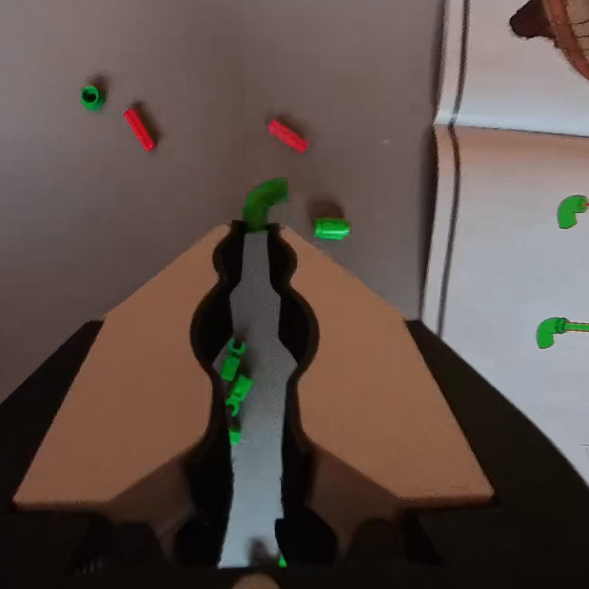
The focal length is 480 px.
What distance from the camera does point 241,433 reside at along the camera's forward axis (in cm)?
17.3

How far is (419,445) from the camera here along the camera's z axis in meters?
0.074

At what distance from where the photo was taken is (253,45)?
0.168 meters

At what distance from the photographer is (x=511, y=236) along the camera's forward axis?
0.572ft

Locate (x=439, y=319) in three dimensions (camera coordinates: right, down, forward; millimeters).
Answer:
(50, 8, 177)

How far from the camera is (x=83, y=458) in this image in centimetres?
6.9

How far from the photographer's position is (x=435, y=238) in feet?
0.564

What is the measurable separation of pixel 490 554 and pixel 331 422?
2.6 centimetres

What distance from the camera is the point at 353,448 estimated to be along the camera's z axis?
7.3 cm

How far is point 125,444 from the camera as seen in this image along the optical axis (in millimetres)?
71

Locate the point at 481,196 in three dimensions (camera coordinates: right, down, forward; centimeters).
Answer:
(6.4, -3.5, 17.1)

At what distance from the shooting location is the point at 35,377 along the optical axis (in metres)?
0.081

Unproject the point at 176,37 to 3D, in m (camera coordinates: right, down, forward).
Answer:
(-0.043, -0.092, 0.165)
